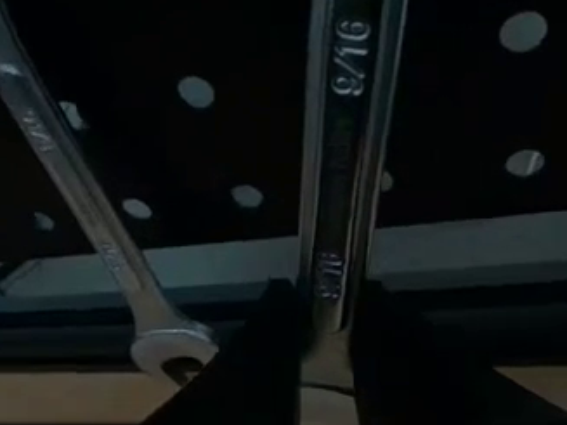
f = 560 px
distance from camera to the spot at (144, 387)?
~0.185 m
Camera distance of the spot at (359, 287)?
~0.096 m
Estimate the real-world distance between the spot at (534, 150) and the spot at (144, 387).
~0.137 m
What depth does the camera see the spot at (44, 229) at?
~0.167 m
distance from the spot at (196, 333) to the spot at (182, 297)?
~0.019 m
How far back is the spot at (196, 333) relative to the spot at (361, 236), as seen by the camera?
~0.070 m
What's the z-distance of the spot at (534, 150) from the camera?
~0.119 m
